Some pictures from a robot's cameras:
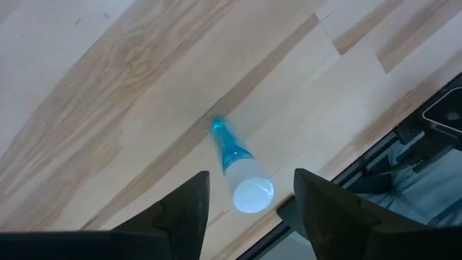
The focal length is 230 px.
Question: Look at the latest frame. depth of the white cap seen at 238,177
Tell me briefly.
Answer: Maybe 121 mm.

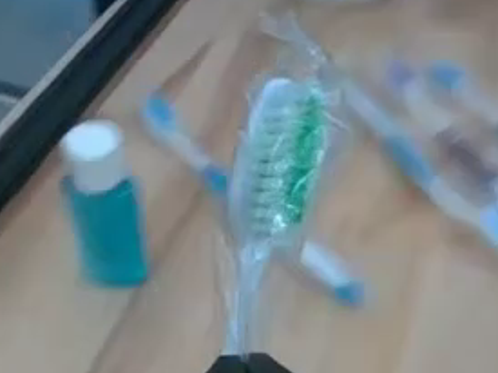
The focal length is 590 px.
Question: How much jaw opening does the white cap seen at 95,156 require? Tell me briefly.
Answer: About 22 mm.

